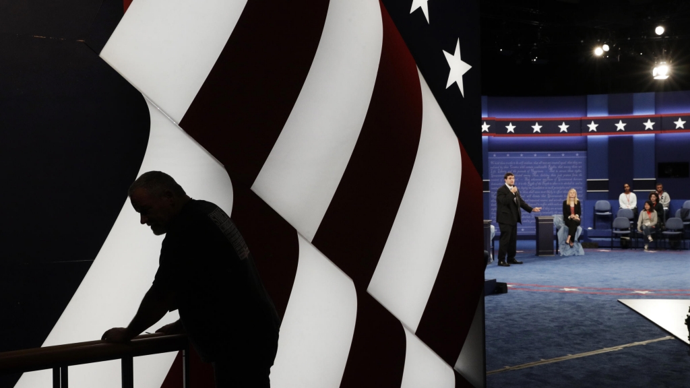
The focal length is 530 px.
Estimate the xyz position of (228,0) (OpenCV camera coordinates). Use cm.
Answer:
(-46, -76, 209)

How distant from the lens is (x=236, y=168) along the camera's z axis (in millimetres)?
2127

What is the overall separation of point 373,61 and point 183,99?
0.94 meters

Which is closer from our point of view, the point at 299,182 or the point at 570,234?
the point at 299,182

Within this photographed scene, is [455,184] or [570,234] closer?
[455,184]

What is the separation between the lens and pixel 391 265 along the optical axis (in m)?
2.63

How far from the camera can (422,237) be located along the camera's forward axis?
2785 millimetres

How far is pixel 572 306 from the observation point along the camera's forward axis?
5414 mm

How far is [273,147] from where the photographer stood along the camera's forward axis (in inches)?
86.8

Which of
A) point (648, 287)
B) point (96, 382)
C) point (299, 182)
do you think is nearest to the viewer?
point (96, 382)

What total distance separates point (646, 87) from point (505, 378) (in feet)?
41.0

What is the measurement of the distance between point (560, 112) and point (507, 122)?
4.56 ft

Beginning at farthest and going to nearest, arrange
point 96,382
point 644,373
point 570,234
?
point 570,234
point 644,373
point 96,382

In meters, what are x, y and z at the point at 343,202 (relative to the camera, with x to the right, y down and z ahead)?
(-0.01, 0.04, 2.42)

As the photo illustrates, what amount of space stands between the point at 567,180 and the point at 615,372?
10.9 meters

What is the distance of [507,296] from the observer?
604 cm

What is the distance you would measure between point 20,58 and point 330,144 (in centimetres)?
120

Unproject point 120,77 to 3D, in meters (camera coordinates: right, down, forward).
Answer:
(-0.82, -0.43, 1.95)

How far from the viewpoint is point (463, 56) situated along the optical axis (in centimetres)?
302

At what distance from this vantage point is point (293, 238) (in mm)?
2275

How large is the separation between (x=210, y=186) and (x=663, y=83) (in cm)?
1413

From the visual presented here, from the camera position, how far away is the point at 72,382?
1845 millimetres

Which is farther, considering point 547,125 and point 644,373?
point 547,125
